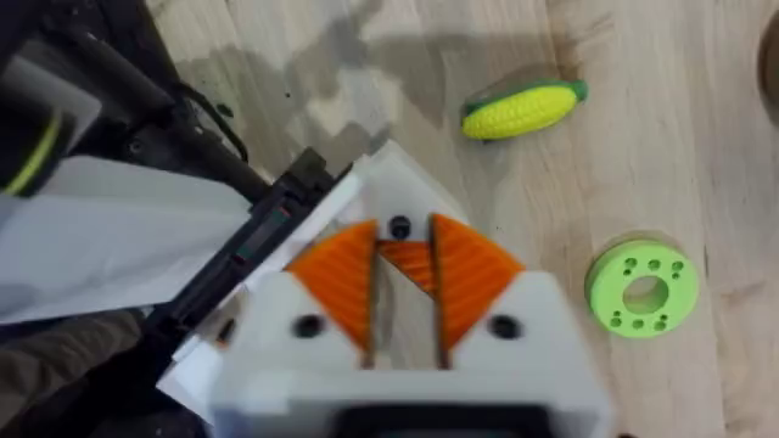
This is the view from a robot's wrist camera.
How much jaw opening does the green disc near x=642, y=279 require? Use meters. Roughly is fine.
0.09 m.

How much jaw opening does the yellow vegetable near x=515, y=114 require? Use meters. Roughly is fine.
0.03 m.

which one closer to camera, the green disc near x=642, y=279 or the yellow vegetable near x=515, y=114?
The yellow vegetable.

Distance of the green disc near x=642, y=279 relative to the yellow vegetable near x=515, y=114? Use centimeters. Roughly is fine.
20 cm.

